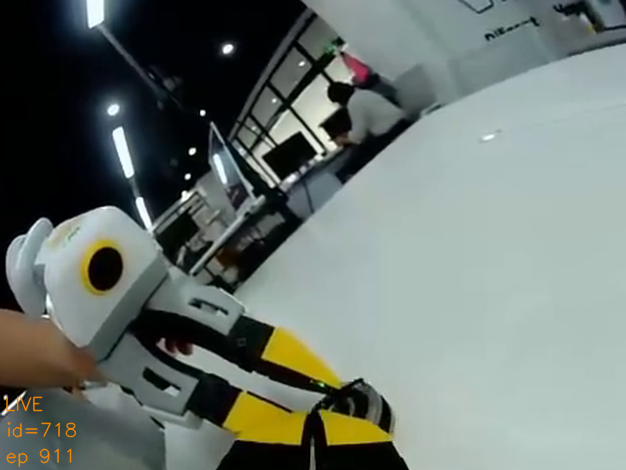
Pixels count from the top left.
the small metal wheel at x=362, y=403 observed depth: 119 mm.
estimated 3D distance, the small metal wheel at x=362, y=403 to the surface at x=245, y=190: 660 mm.
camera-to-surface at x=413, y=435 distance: 105 mm.
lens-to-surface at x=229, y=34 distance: 2456 mm.
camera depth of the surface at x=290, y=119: 3705 mm.
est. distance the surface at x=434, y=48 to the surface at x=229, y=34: 2099 mm.
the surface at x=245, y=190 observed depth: 718 mm.
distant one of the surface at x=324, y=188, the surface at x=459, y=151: The surface at x=324, y=188.
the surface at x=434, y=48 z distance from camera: 1588 mm.
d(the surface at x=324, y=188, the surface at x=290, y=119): 2140 mm.
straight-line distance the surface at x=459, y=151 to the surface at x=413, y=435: 408 mm.
